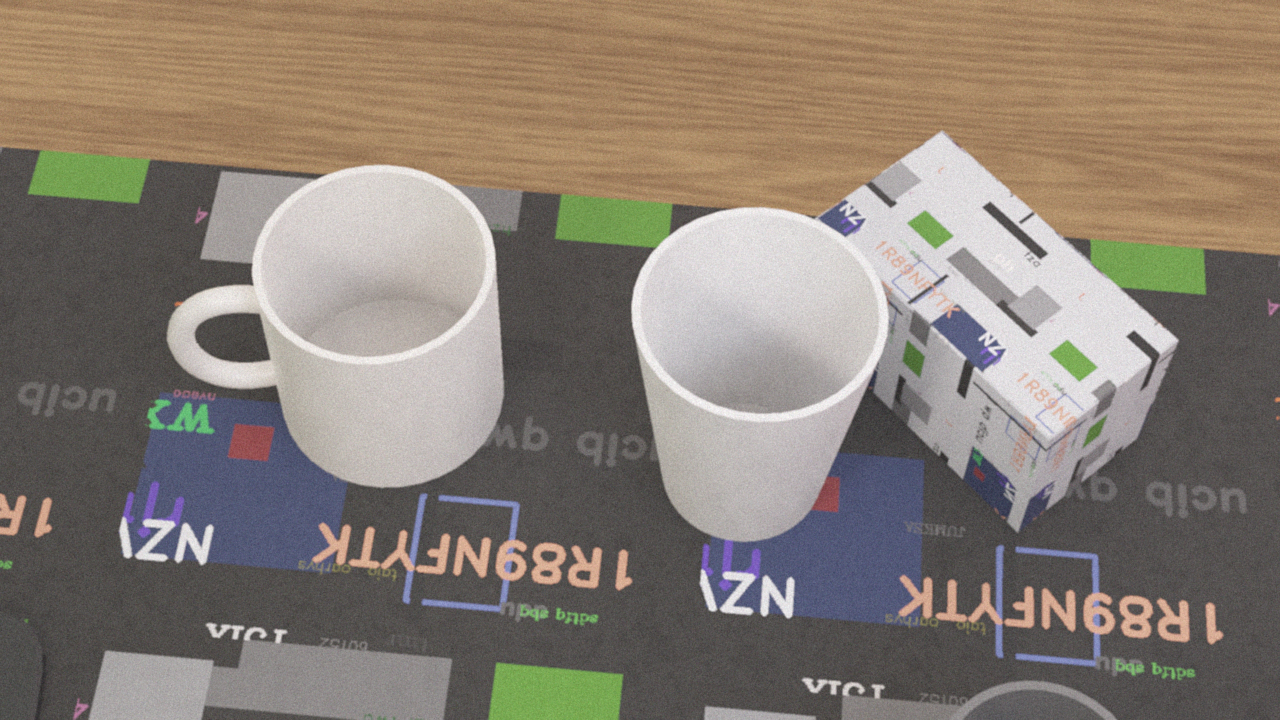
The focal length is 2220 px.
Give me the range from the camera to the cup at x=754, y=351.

~0.855 metres

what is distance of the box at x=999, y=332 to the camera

~0.818 metres

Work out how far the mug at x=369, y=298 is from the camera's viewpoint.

~0.900 metres

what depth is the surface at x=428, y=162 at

~2.050 metres

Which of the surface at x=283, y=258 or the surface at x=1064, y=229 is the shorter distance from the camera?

the surface at x=283, y=258

